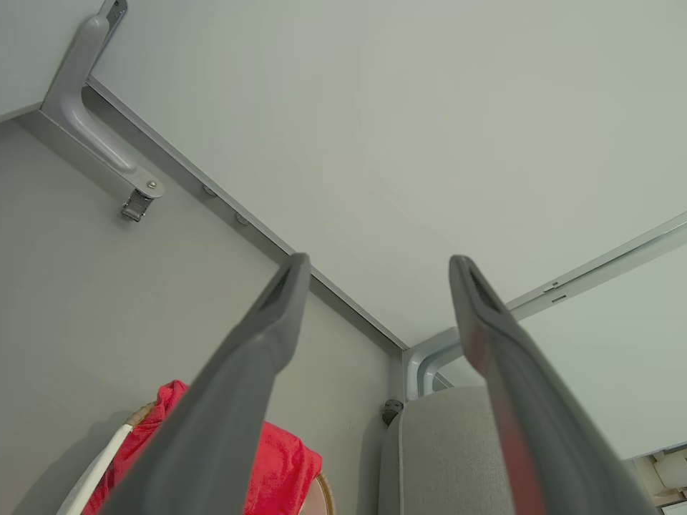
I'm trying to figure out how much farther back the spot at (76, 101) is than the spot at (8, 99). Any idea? Around 9.1 centimetres
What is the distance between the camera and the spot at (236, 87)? Around 69.0 centimetres
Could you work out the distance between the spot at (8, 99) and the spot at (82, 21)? Around 15.6 centimetres
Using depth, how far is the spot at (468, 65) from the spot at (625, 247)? Around 55.7 centimetres
